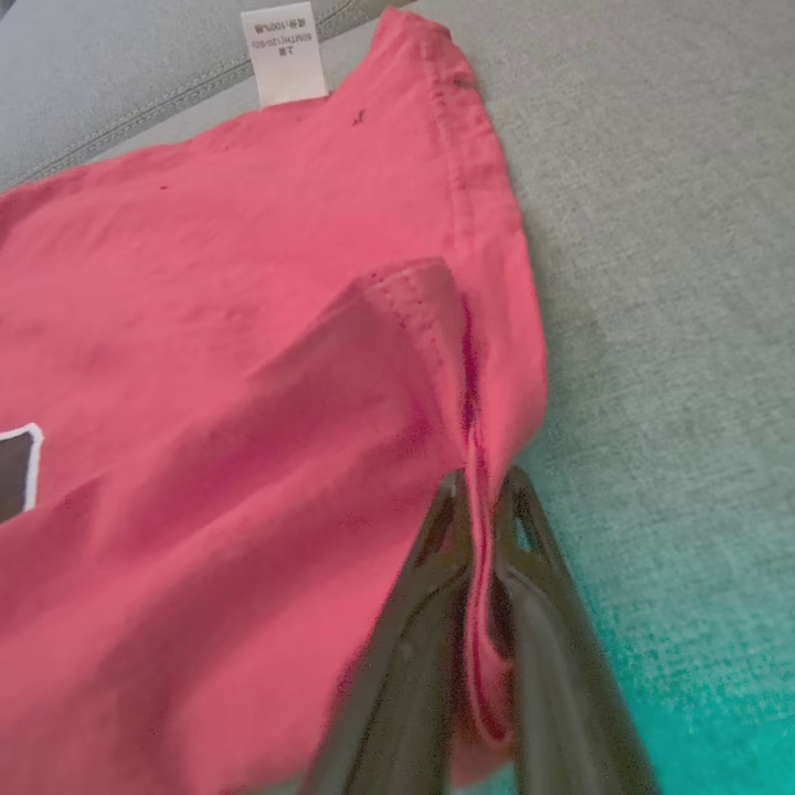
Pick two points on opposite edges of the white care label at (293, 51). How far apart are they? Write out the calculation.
Physical span ~ 2.6 cm
Opposite edges: (251, 60), (319, 46)
Apparent span = sqrt((319 - 251)**2 + (60 - 46)**2) = 69 px
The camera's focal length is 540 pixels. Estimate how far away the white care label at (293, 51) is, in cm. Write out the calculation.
Depth = focal length * physical span / apparent span = 540 * 2.6 / 69 = 20.3 cm
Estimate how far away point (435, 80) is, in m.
0.174
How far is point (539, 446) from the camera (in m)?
0.111
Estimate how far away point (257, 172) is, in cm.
18.2
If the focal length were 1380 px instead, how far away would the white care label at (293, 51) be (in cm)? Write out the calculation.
Depth = focal length * physical span / apparent span = 1380 * 2.6 / 69 = 52.0 cm
